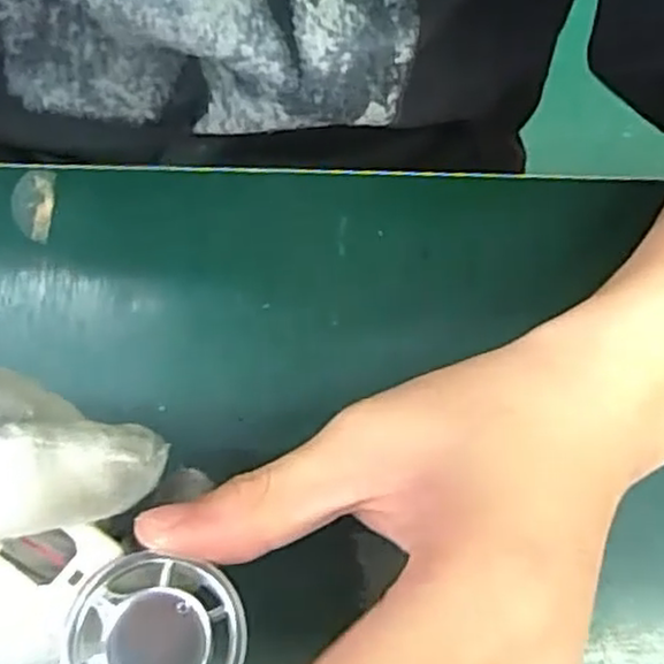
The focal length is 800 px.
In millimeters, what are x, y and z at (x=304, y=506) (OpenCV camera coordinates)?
(-7, 40, 186)

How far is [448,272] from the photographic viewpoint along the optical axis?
31.3cm

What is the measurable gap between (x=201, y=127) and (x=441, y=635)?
25.4cm

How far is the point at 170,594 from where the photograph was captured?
18.0 cm

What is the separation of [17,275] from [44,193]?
0.036 metres

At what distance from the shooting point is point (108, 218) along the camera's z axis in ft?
1.030

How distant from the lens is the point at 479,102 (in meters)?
0.378

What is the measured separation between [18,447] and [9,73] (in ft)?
0.772

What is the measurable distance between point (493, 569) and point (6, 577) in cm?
11.1

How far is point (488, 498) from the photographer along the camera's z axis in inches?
6.61

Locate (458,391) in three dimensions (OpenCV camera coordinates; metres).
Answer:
(0.031, 0.015, 0.200)

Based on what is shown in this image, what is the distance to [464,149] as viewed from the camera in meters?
0.396

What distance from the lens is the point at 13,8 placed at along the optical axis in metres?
0.323

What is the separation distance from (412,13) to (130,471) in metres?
0.212

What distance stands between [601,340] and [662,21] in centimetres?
14.5

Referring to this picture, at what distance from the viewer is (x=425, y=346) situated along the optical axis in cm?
30.2

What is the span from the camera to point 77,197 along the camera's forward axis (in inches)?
12.41

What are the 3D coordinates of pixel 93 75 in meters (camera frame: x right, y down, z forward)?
(-0.104, -0.112, 0.345)
